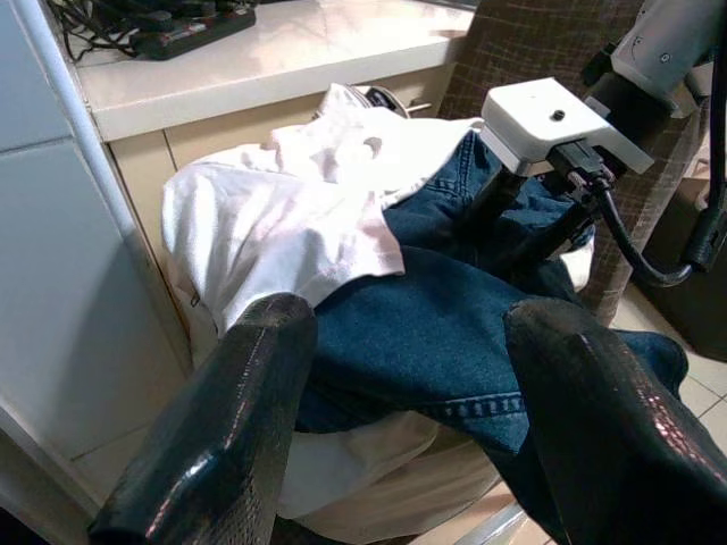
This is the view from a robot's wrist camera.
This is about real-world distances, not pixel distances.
| Euclidean pixel <202, 174>–pixel <38, 167> | 95 mm |
| Euclidean pixel <429, 435>–pixel <258, 236> | 167 mm |
| Euclidean pixel <217, 273>–pixel <311, 477> | 142 mm |
| pixel <202, 174> distance from lens | 322 mm |
